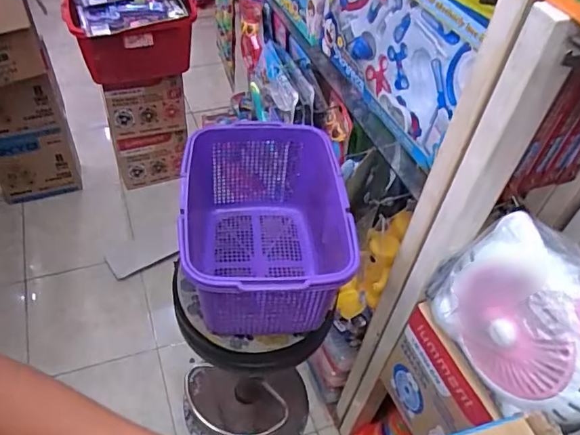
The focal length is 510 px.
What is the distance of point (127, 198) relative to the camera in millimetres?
1947

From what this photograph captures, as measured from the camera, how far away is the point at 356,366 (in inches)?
51.07

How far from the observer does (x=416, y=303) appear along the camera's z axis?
2.992ft

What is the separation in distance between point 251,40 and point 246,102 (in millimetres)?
596

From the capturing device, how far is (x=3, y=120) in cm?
166.8

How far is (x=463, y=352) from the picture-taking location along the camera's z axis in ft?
2.649

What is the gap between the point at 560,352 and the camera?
660 mm

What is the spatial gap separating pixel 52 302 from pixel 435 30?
4.987ft

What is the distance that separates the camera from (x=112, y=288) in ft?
5.699

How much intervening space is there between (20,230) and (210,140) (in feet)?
4.189

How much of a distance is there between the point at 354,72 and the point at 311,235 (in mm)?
358

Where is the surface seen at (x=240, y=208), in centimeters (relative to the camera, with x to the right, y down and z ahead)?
(-11.1, -2.0, 113.1)

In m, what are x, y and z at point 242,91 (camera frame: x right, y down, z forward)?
(-0.194, -0.515, 2.062)

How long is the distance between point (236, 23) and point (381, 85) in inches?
31.27

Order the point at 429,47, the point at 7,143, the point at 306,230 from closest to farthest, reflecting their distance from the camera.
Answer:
the point at 429,47
the point at 306,230
the point at 7,143

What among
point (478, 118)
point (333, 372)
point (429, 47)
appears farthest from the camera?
point (333, 372)

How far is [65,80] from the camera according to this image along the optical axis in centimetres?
246.5

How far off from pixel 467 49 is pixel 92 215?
1545 mm

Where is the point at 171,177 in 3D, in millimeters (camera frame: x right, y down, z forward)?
(-471, -160, 1989)

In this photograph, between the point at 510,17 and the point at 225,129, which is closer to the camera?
the point at 510,17

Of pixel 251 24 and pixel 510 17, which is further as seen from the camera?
pixel 251 24

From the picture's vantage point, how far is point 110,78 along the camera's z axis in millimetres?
1505
